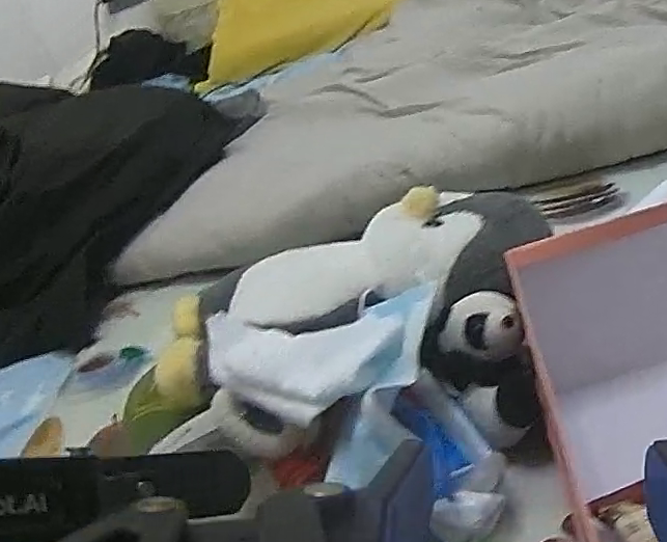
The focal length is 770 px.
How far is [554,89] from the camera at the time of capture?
0.800 meters

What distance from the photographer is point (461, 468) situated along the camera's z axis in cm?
44.0

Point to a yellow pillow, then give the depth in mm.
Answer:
(318, 17), 1864 mm

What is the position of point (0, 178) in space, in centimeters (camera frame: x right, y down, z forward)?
(-44.2, -11.7, 93.9)

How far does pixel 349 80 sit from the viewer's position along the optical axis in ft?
3.830

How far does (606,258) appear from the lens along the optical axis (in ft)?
1.566

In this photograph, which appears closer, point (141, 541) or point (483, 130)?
point (141, 541)

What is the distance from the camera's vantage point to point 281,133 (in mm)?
1122

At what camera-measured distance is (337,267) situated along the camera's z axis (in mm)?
604

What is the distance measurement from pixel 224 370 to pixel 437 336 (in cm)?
15.5

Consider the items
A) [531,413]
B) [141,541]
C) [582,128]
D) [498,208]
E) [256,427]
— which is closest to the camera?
[141,541]

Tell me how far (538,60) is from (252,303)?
1.832ft

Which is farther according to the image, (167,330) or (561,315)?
(167,330)

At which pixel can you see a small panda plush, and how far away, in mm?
(484, 328), 489 mm

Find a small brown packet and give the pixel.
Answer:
(627, 533)

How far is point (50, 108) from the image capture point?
1.114 m

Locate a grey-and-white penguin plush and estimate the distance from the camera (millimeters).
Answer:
[401, 255], 581 millimeters

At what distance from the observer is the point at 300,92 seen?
1358 millimetres

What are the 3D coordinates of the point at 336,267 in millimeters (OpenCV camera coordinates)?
(2, -3, 604)

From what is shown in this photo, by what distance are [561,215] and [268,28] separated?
4.470 ft

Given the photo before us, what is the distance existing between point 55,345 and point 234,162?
1.167ft
